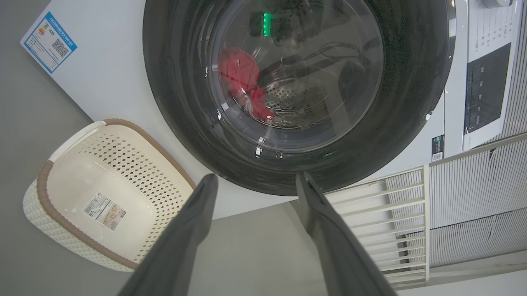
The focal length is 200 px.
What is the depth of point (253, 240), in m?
0.894
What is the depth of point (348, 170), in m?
0.390
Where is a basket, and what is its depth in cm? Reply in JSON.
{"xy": [108, 192], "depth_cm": 43.1}
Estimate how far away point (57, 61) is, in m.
0.373
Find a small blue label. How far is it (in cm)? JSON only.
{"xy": [50, 44], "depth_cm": 35.6}
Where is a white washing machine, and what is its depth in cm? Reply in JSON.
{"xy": [344, 89], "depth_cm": 38.2}
